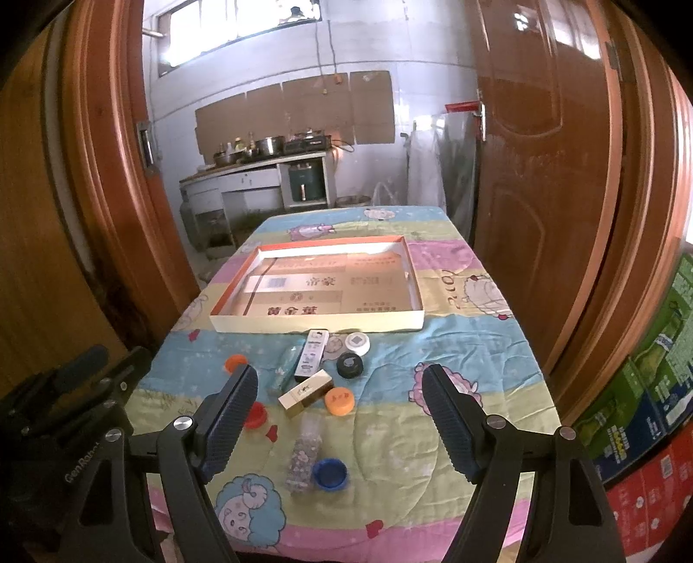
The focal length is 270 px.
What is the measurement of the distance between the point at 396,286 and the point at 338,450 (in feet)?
0.878

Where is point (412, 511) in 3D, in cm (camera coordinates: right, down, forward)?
(5.8, 17.6, 16.2)

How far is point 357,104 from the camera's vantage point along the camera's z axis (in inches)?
69.20

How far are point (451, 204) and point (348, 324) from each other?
1.608 meters

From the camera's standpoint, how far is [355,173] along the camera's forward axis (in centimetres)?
208.5

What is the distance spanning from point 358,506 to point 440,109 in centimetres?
244.6

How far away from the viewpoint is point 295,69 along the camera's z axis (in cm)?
159.3

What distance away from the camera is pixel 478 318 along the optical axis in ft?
1.119

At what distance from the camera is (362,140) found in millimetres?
1937

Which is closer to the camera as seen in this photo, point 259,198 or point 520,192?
point 520,192

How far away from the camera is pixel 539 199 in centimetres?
55.8

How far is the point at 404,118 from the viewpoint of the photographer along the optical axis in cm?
179.6

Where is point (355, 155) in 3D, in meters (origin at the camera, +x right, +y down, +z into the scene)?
(0.116, -1.175, 2.005)

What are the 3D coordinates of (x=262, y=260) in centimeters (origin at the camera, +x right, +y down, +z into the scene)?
(-16.6, -7.7, 54.1)

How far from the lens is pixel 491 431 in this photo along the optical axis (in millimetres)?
66

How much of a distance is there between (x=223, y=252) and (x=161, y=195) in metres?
1.915

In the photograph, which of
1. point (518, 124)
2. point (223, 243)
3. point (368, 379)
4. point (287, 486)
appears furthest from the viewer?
point (223, 243)

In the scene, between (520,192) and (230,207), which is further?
(230,207)

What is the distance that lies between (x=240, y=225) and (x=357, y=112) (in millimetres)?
1357

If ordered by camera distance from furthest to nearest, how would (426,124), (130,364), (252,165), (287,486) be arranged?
(426,124), (252,165), (287,486), (130,364)

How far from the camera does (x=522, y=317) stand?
71.4cm

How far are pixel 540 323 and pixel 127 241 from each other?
0.938 meters
